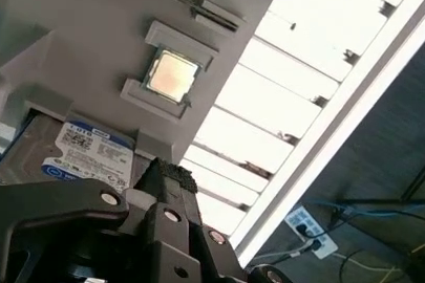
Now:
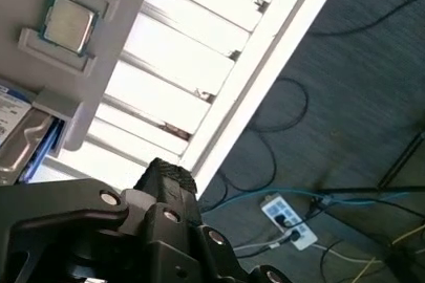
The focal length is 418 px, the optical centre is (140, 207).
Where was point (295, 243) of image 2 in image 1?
[316, 252]
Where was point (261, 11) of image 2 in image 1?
[351, 62]
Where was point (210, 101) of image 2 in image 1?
[293, 143]
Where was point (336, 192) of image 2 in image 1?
[358, 203]
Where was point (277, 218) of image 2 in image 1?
[299, 228]
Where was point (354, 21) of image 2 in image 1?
hidden
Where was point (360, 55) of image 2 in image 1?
hidden
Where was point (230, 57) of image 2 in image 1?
[316, 102]
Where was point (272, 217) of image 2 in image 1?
[293, 227]
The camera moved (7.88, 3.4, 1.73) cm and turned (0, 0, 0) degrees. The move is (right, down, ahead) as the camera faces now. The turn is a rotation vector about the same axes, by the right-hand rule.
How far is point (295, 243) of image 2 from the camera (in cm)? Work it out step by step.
Same point in image 1: (316, 252)
Lens distortion: small
Corrected for the turn = (316, 252) rotated by (0, 0, 0) degrees = (316, 252)
Parallax in x = 316 - 295 = 21 px
Pixels from centre = 316 - 140 = 176 px
Depth = (focal length * move right - pixels from centre * move ahead) / parallax = (418 * 7.88 - 176 * 1.73) / 21 = (3293.84 - 304.48) / 21 = 2989.36 / 21 = 142.4 cm
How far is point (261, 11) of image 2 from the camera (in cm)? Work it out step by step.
Same point in image 1: (351, 62)
Lens distortion: small
Corrected for the turn = (351, 62) rotated by (0, 0, 0) degrees = (351, 62)
Parallax in x = 351 - 261 = 90 px
Pixels from centre = 351 - 140 = 211 px
Depth = (focal length * move right - pixels from centre * move ahead) / parallax = (418 * 7.88 - 211 * 1.73) / 90 = (3293.84 - 365.03) / 90 = 2928.81 / 90 = 32.5 cm
